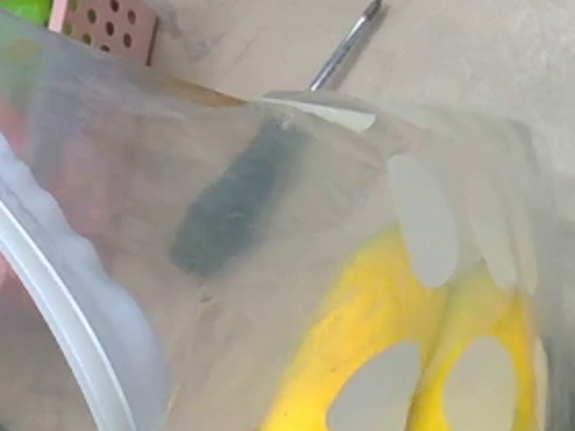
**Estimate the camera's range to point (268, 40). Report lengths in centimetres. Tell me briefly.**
The distance from the camera to point (268, 40) is 48.5 cm.

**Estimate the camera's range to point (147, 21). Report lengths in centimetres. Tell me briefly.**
The distance from the camera to point (147, 21) is 53.0 cm.

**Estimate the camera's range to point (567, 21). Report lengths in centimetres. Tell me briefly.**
The distance from the camera to point (567, 21) is 39.6 cm.

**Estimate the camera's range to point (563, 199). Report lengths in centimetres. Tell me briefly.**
The distance from the camera to point (563, 199) is 37.4 cm.

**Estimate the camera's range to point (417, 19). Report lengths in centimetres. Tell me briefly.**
The distance from the camera to point (417, 19) is 43.8 cm.

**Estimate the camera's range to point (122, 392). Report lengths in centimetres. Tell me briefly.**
The distance from the camera to point (122, 392) is 12.2 cm.

